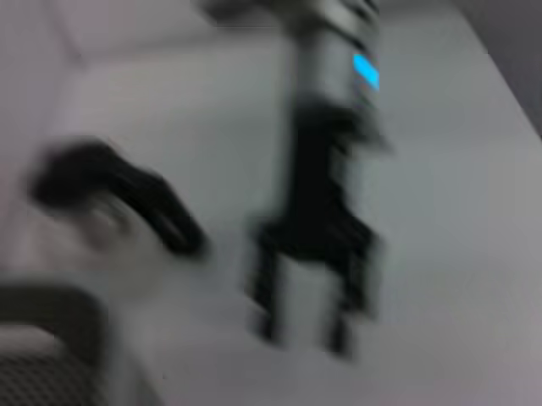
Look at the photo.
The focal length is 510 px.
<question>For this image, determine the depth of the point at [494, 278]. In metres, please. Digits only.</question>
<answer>0.438</answer>
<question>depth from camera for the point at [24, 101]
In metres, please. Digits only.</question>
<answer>0.692</answer>
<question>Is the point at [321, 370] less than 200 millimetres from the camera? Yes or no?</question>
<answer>No.</answer>
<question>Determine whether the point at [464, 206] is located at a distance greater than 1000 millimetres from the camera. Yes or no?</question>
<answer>No.</answer>
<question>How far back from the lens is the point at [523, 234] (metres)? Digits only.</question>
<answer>0.463</answer>
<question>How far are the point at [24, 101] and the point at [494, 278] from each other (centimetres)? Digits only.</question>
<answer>60.7</answer>
